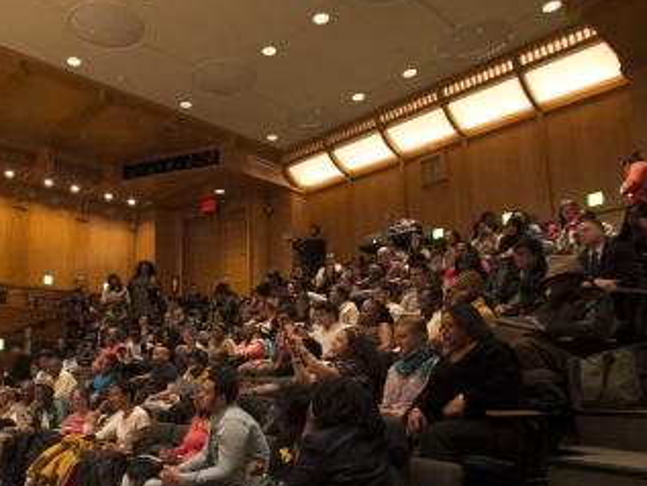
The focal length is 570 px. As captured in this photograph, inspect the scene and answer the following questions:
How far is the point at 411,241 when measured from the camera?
822cm

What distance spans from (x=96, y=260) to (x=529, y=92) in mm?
8723

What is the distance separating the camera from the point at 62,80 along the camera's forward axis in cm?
845

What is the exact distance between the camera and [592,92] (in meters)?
8.66

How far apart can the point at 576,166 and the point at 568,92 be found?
1014 millimetres

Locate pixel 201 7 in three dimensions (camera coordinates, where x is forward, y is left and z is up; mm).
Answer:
(6984, 1495, 2778)

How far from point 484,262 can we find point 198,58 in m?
4.77

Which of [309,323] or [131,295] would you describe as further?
[131,295]

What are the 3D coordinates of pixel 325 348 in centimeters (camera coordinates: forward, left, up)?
(450, 0, -83)

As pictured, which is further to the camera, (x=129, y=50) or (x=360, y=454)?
(x=129, y=50)

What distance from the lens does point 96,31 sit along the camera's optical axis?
7187 millimetres

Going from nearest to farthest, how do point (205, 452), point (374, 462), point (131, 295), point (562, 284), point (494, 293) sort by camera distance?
point (374, 462) < point (205, 452) < point (562, 284) < point (494, 293) < point (131, 295)

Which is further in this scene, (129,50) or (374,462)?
(129,50)

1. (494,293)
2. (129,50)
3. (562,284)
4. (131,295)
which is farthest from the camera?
(131,295)

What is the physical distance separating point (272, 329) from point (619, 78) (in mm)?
5686

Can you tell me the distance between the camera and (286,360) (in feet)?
15.6

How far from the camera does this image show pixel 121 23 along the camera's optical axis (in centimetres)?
707

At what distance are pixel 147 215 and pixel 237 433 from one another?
440 inches

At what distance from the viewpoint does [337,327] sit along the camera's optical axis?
448 centimetres

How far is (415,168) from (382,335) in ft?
20.9

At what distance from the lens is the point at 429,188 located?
10121 millimetres

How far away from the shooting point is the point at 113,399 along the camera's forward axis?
13.2 ft

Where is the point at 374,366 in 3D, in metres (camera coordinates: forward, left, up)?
(3.34, -0.28, -0.72)
